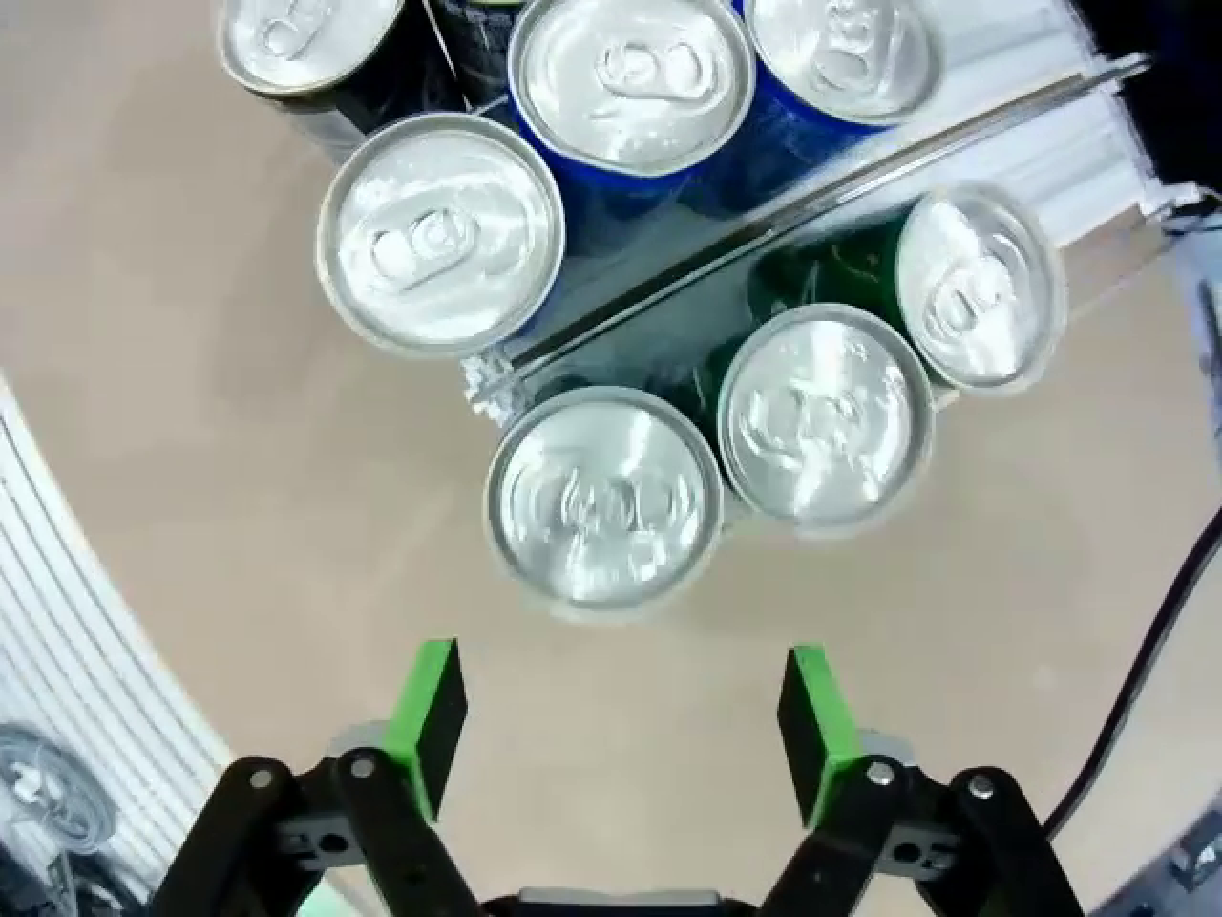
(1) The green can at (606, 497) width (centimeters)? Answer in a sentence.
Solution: For the green can at (606, 497), the width is 5.0 cm.
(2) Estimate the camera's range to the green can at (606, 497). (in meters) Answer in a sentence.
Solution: The green can at (606, 497) appears at a camera distance of 0.148 m.
